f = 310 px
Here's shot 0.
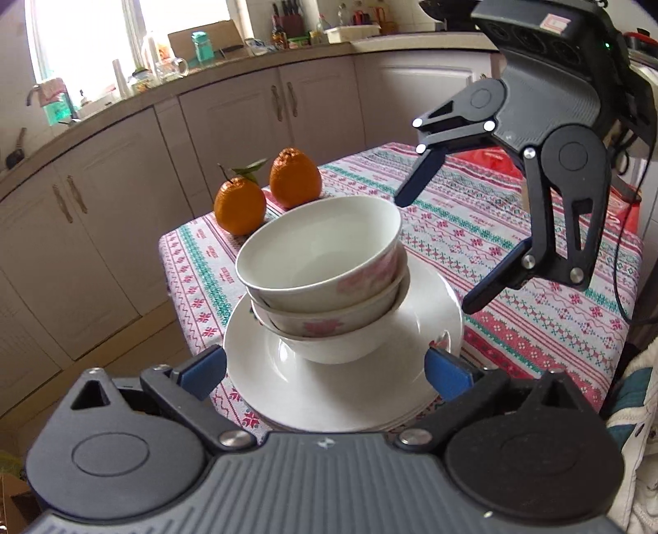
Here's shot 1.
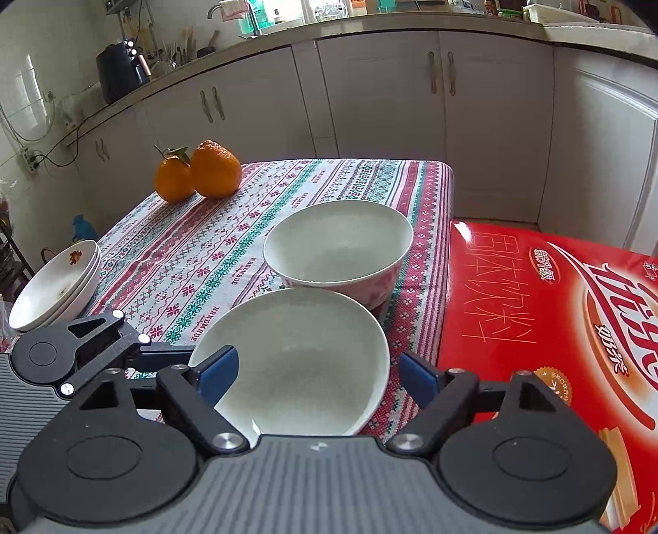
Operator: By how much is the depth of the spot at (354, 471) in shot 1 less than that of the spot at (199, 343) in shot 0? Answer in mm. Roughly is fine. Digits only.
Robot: 239
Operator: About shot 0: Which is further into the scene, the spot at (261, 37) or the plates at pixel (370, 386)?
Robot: spot at (261, 37)
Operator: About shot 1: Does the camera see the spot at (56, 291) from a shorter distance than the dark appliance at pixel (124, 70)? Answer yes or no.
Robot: Yes
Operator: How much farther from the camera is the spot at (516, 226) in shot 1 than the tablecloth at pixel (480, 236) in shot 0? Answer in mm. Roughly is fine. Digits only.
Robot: 620
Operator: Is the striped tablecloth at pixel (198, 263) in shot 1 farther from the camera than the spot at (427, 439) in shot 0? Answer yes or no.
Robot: Yes
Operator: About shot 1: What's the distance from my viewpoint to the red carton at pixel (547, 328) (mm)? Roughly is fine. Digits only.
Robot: 190
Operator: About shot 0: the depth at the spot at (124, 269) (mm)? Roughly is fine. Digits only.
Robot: 916
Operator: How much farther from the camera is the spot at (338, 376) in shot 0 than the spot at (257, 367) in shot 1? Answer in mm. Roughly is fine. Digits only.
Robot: 54
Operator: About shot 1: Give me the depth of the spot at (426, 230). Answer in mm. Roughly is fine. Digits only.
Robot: 290
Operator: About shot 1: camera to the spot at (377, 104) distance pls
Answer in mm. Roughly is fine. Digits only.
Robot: 850
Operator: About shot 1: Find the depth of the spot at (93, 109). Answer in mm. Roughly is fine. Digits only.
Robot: 1143
